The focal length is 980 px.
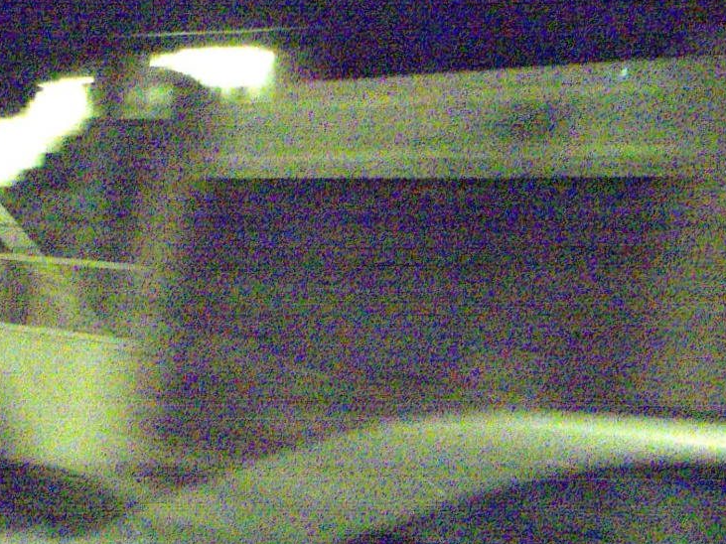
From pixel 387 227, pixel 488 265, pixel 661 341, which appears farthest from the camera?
pixel 387 227

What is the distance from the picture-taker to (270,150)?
7.06 m

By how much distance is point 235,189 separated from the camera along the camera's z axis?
6930mm

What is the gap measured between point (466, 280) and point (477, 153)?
2.56 ft

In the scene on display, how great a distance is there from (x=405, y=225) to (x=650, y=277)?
1.51m

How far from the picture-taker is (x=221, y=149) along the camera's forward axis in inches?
280

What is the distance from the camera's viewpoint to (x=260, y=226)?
22.0ft

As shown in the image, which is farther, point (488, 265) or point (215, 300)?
point (215, 300)

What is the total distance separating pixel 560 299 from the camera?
18.7ft

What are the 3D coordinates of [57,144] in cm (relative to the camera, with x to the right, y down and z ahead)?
(-324, -129, 1029)

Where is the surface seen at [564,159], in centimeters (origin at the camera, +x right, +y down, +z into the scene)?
(117, -62, 596)

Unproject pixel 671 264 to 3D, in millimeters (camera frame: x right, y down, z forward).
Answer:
(1646, -23, 5458)

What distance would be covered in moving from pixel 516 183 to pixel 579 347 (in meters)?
1.16

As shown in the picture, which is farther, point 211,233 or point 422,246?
point 211,233

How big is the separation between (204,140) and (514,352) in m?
2.80

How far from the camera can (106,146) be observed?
10.1 meters

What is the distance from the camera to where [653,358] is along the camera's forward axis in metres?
5.37

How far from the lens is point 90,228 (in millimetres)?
9973

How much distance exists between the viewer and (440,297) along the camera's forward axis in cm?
603

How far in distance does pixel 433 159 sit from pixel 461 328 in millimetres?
1095

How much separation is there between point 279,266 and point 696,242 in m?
2.59

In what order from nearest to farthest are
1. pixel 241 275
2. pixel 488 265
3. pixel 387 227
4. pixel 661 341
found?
1. pixel 661 341
2. pixel 488 265
3. pixel 387 227
4. pixel 241 275

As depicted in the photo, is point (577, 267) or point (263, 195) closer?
point (577, 267)
